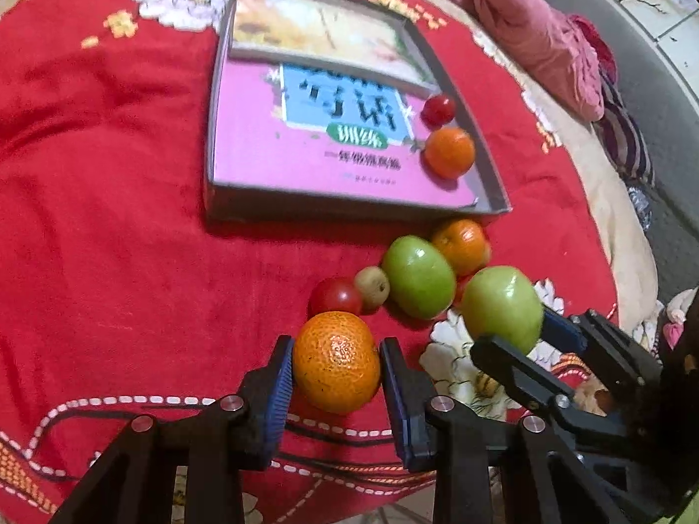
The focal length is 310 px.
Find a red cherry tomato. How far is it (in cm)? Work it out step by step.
Position in the image: (334, 294)
Edge pixels: (310, 297), (361, 295)
Size in the image = √((361 - 310)² + (297 - 295)²) = 51 px
True size ≈ 2.7 cm
Distance from the camera = focal length · true size / size in the image = 310 · 2.7 / 51 = 16.4 cm
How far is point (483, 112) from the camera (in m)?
0.315
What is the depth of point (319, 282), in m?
0.171
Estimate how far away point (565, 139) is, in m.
0.470
